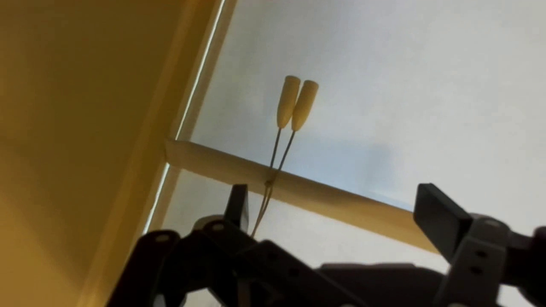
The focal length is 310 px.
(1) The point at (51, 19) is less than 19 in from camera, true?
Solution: Yes.
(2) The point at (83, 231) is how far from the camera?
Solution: 8.2 in.
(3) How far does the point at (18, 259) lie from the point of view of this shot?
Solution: 8.1 in.
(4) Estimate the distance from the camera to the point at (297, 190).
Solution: 8.4 in.
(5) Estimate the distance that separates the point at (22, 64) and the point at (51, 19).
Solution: 1.4 in.
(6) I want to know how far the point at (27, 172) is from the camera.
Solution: 8.0 in.
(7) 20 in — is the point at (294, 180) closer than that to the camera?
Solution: Yes.
